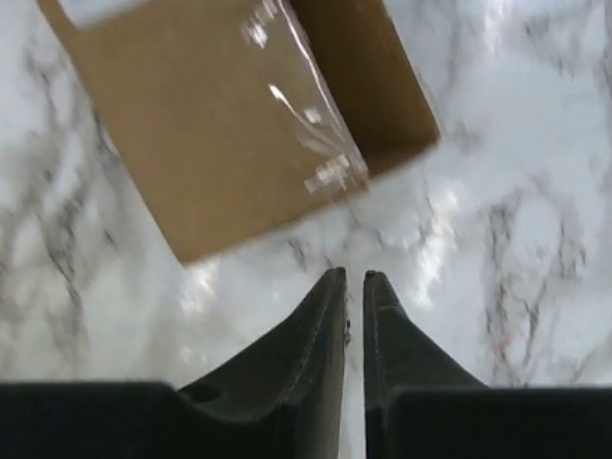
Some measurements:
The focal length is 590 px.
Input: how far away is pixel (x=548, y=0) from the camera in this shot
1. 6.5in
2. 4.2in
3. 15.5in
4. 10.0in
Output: 4.
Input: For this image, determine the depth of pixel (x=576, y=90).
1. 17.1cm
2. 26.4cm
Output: 2.
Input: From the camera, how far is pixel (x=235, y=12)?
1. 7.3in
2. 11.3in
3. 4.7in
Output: 1.
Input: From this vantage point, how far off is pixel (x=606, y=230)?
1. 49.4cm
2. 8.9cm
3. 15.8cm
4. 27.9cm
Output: 4.
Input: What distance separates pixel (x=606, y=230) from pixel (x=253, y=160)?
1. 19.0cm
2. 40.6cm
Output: 1.
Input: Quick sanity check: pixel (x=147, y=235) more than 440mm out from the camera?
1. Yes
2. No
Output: 2.
